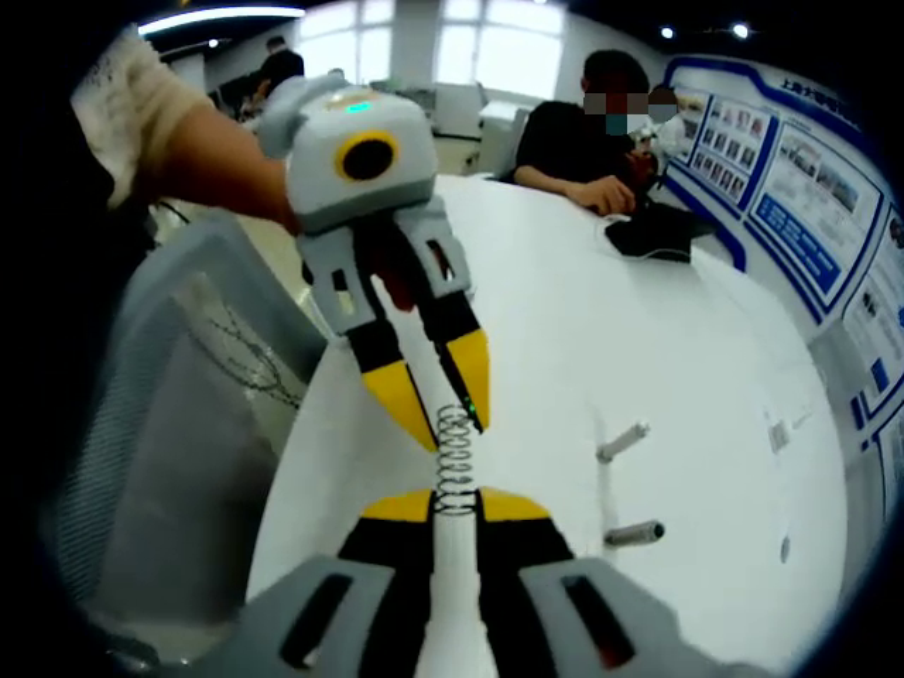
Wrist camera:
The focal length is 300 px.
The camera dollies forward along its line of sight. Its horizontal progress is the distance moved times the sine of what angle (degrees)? 40
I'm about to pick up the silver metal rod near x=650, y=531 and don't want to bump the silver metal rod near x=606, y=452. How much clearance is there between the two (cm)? 6
